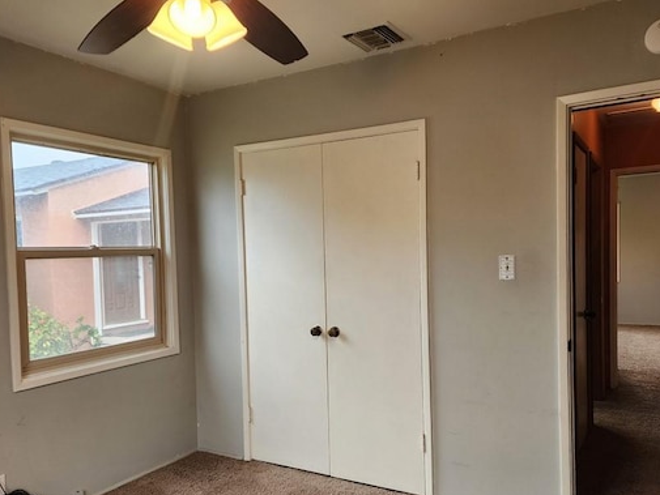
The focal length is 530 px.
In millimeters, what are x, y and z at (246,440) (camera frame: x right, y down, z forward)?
(-553, 1282, 3455)

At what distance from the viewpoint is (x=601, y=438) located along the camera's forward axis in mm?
3679

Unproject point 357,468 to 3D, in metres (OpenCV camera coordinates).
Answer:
(0.16, 1.31, 3.06)

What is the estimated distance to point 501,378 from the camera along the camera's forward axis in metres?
2.62

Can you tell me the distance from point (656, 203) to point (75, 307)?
29.5 ft

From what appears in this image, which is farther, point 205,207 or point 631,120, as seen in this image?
point 631,120

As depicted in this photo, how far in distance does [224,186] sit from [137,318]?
3.34ft

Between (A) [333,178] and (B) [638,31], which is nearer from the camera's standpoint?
(B) [638,31]

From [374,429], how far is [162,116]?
237cm

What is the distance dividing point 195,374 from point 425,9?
268cm

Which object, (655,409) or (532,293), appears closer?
(532,293)

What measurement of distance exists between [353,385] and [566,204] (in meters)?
1.53

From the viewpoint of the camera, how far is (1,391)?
2583 mm

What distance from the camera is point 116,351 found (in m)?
3.21

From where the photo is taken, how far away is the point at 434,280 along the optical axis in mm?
2790

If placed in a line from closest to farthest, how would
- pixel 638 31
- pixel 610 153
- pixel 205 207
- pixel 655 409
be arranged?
pixel 638 31 < pixel 205 207 < pixel 655 409 < pixel 610 153

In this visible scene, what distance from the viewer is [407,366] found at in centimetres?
289

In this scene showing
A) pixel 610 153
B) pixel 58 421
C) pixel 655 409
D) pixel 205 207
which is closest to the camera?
pixel 58 421

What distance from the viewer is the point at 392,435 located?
9.65 feet

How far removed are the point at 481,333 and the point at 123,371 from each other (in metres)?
2.09

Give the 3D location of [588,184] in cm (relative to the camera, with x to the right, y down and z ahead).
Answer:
(199, -48, 406)

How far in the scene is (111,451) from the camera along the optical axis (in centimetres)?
307

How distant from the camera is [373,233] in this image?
299 centimetres
